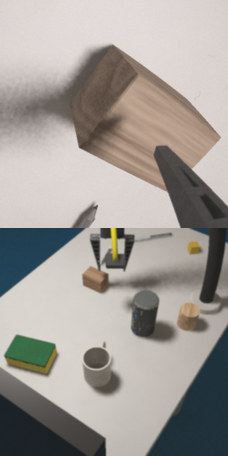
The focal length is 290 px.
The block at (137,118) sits 133 mm from the camera.
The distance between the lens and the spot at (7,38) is 145 mm.
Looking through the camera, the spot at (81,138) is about 138 mm away.
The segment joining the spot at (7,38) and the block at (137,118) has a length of 82 mm.
